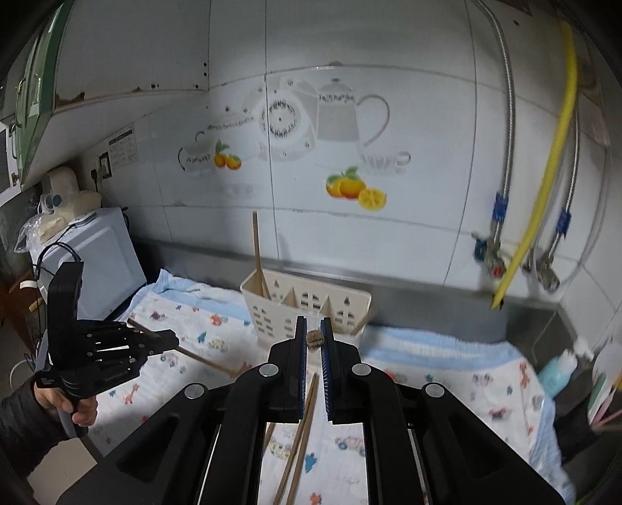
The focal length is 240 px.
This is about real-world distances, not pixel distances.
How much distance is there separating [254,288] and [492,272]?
0.383 m

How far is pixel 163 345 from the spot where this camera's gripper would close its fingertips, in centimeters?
19.8

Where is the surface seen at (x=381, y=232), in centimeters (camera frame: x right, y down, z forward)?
(12.0, -5.5, 39.1)

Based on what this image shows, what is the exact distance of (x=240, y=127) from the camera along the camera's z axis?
363 millimetres

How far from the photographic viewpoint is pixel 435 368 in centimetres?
36.9

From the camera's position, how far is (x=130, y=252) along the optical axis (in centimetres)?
52.6

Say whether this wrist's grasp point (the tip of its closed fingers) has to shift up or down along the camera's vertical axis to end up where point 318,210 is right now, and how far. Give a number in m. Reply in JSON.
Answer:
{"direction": "up", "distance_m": 0.129}

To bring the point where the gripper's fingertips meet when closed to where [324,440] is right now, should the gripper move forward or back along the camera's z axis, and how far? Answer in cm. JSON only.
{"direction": "forward", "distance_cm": 15.1}

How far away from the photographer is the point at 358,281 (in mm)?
428

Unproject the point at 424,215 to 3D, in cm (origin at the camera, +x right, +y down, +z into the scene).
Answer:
(18.4, -8.0, 35.0)

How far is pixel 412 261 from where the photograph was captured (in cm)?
39.9

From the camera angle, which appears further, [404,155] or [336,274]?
[336,274]

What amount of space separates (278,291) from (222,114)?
0.345 m

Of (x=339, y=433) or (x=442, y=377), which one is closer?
(x=339, y=433)

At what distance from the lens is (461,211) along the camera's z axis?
1.059ft

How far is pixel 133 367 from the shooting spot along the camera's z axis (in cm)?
16.7

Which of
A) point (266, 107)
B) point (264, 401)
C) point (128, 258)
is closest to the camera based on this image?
point (264, 401)

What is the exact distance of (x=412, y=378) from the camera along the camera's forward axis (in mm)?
359

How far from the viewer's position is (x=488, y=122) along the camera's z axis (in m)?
0.233

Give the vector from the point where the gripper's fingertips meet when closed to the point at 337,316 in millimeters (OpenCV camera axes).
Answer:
(43, 49, 258)

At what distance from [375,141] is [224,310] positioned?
1.510 feet

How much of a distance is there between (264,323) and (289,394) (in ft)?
1.075

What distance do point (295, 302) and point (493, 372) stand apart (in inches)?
16.39

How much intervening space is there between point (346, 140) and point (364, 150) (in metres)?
0.030

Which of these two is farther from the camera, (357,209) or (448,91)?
(357,209)

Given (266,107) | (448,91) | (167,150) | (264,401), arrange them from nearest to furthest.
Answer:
1. (264,401)
2. (448,91)
3. (266,107)
4. (167,150)

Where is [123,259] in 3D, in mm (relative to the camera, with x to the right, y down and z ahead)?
(-511, -14, 505)
